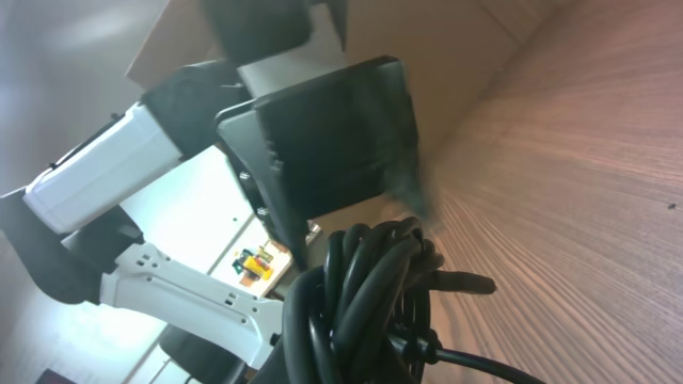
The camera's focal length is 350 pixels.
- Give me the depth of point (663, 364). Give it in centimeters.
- Around 22.9 centimeters
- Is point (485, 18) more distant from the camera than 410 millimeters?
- Yes
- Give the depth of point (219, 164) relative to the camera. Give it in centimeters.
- Around 242.9 centimeters
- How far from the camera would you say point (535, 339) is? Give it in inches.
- Around 12.4 inches
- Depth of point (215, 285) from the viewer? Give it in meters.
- Around 0.382 meters
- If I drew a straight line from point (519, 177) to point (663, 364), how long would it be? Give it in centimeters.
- Around 30.0 centimeters
